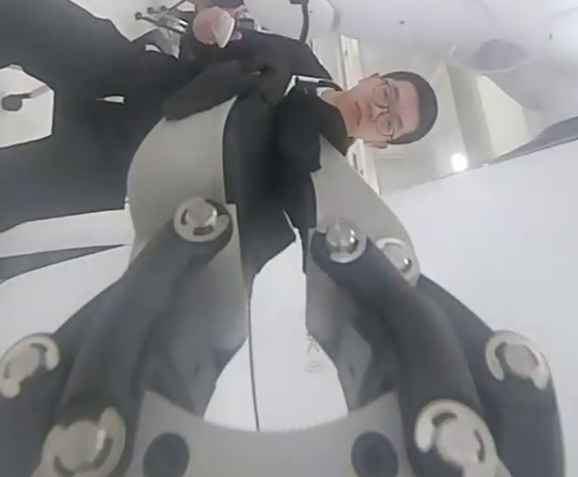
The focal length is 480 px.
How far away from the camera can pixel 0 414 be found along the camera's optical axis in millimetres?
74

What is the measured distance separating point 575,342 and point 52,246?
15.33 inches

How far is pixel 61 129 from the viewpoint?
1088 mm

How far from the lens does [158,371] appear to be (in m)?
0.08

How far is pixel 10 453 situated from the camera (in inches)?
2.76

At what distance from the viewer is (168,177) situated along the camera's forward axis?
0.344 feet

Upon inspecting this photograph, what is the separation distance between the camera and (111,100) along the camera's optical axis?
43.19 inches

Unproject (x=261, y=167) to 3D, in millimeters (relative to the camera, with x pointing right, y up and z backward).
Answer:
(-7, 18, -117)

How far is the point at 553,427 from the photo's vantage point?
76mm

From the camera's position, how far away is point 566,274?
0.33m

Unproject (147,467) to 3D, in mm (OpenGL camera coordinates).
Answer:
(-17, -25, -67)

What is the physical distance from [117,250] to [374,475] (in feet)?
1.11

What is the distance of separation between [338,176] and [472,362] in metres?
0.05

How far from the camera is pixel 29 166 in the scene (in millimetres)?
1026

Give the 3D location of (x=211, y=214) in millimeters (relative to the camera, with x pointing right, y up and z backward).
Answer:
(-15, 6, -93)

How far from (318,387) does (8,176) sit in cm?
92.4

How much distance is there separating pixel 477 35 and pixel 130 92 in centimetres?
86.1
